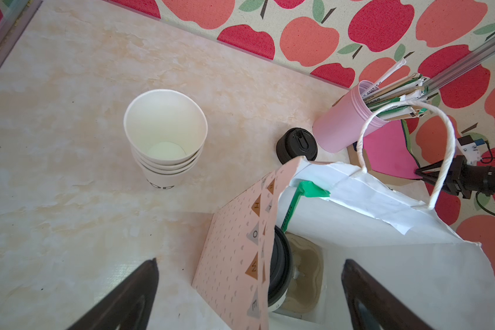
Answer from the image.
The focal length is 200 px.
distance camera the black lid at 297,142
[cm] Spell it out.
Forty-four centimetres.

Is the pink holder at 337,128 positioned less than 100 centimetres from the arm's fingertips?
Yes.

Should you shift left or right to be lined up with the black lid at 297,142?
Right.

